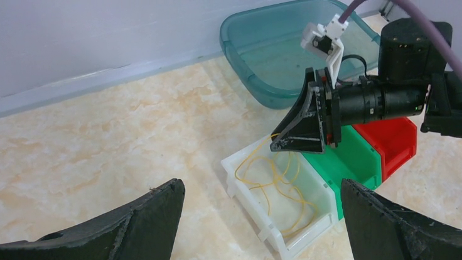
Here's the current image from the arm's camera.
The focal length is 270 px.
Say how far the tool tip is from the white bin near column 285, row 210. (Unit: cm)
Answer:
34.1 cm.
